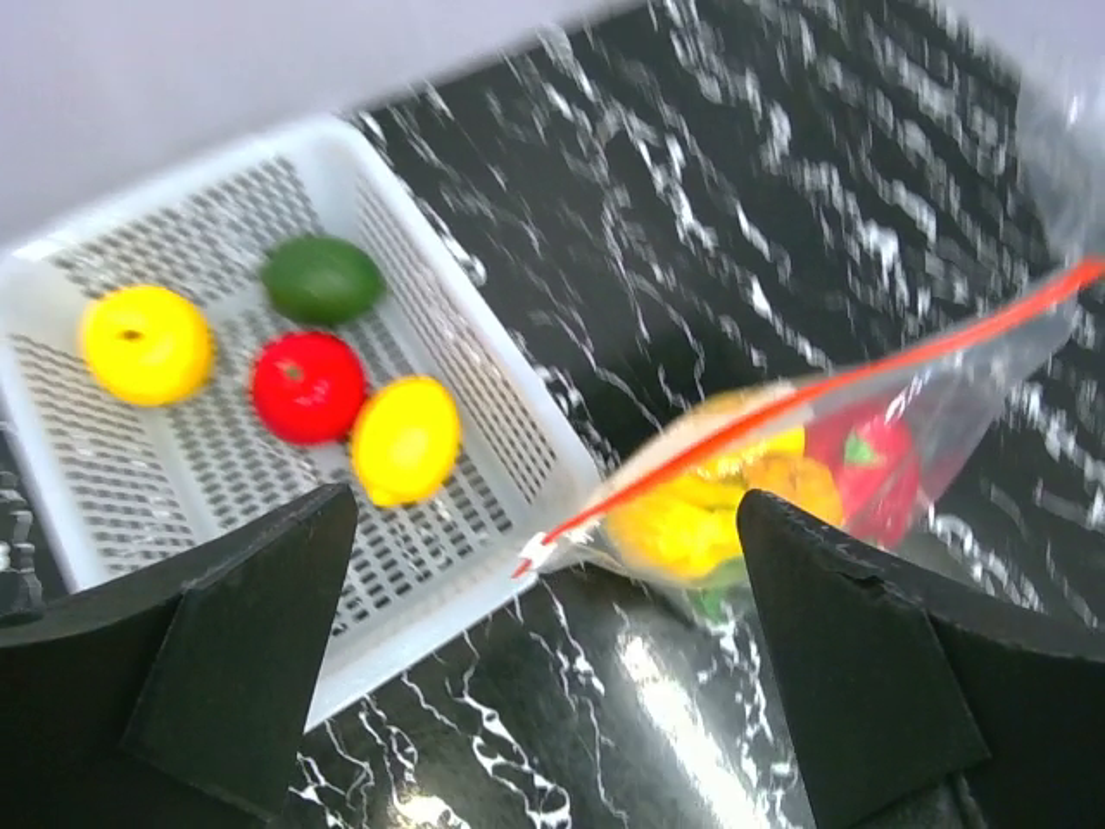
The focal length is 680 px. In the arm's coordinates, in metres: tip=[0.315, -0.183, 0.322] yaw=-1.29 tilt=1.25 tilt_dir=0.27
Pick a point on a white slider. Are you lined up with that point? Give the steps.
White slider: at (529, 558)
Spot straight below the gripper: (532, 632)
Gap right in the image ≈ -0.004 m
Gap up in the image ≈ 0.016 m
Image right, in the arm's axes = (cos(yaw), sin(yaw)) = (cos(-1.29), sin(-1.29)) = (0.277, -0.961)
Image up, in the arm's axes = (-sin(yaw), cos(yaw)) = (0.961, 0.277)
Move = gap right × image right + gap up × image up = -0.004 × (0.277, -0.961) + 0.016 × (0.961, 0.277) = (0.014, 0.008) m
New position = tip + move = (0.315, -0.183) + (0.014, 0.008) = (0.329, -0.175) m
Length of the move = √(0.014² + 0.008²) = 0.016 m
Lined up (within 0.02 m)? 0.016 < 0.02, so yes
